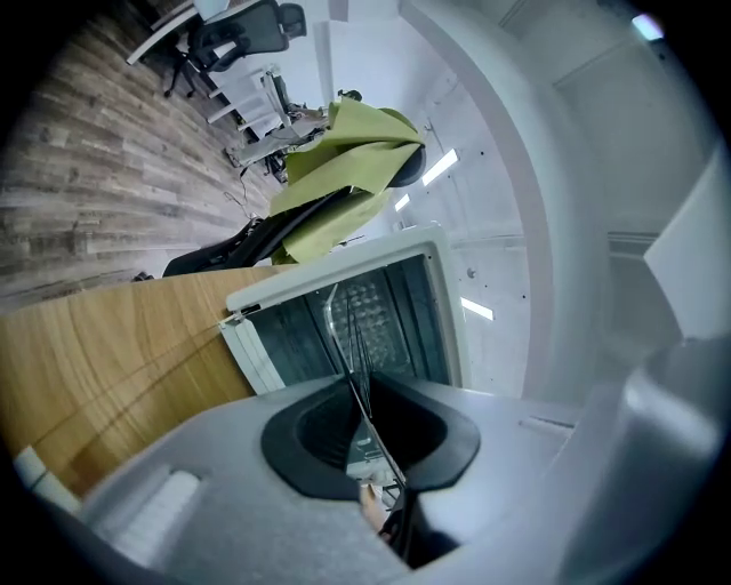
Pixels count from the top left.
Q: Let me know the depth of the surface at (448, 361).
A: 20.3 centimeters, roughly.
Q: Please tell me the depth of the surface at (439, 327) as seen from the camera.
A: Estimated at 20.1 centimeters.
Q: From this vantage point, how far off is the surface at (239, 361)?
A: The camera is 15.0 centimeters from the surface at (239, 361).
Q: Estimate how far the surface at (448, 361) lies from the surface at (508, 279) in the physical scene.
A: I'd say 340.6 centimeters.
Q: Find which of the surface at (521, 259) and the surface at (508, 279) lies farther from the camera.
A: The surface at (508, 279).
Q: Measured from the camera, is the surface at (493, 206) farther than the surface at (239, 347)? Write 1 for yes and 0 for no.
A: 1
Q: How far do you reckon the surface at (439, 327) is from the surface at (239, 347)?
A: About 23.0 centimeters, straight-line.
